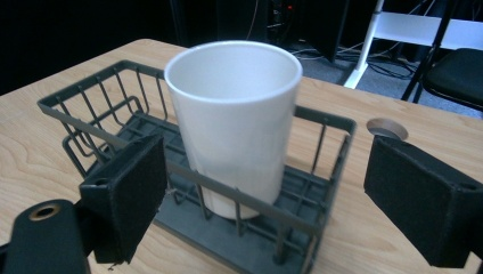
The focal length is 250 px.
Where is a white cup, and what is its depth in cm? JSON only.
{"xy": [237, 117], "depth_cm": 11.3}
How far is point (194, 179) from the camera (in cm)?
14.2
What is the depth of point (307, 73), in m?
1.681
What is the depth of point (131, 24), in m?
1.250
